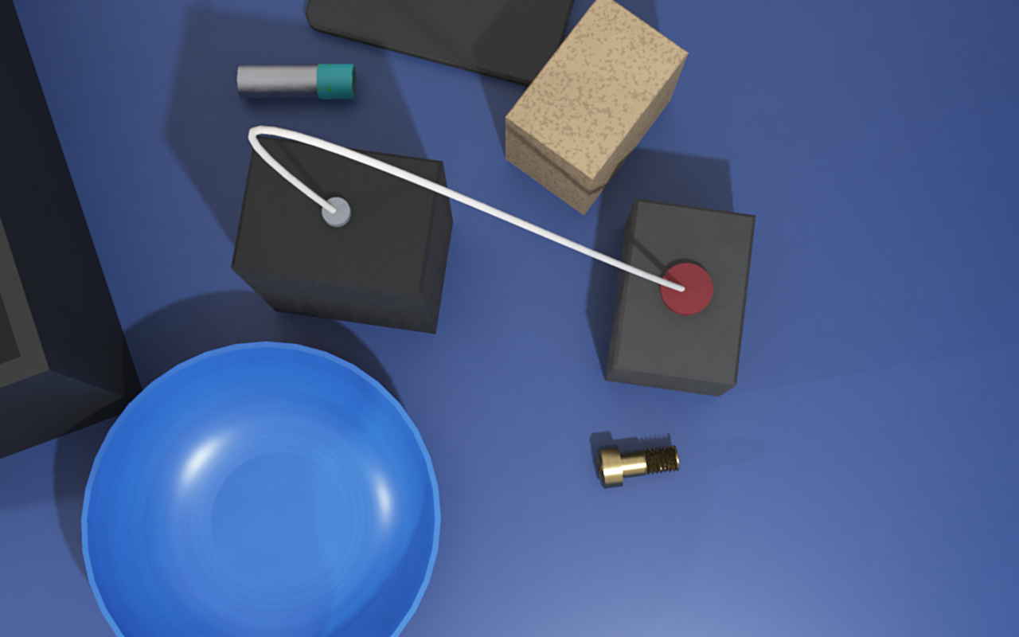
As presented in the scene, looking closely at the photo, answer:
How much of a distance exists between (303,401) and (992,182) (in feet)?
1.440

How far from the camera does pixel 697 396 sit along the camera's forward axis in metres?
0.783

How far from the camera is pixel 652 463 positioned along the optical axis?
0.759 metres

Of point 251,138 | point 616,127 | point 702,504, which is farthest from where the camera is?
point 702,504

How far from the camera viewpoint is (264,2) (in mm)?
822

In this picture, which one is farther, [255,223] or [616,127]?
[616,127]

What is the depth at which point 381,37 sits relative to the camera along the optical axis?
31.88 inches

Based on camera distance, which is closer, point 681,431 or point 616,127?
point 616,127

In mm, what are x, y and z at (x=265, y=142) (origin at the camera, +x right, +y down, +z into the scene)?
(-124, -89, 667)

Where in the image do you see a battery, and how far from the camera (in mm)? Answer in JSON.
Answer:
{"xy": [296, 81], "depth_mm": 792}

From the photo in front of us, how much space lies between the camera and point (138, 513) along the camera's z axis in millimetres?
749

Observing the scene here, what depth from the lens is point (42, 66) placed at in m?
0.815

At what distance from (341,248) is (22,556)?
287 millimetres

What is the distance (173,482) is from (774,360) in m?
0.363

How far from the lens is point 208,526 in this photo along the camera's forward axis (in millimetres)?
765

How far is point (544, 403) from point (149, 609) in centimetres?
25.4

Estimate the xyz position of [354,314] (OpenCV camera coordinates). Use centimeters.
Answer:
(-8.9, -0.3, 75.3)

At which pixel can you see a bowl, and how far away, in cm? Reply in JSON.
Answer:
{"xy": [261, 502], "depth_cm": 76.8}

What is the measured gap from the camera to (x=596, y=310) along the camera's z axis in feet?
2.595
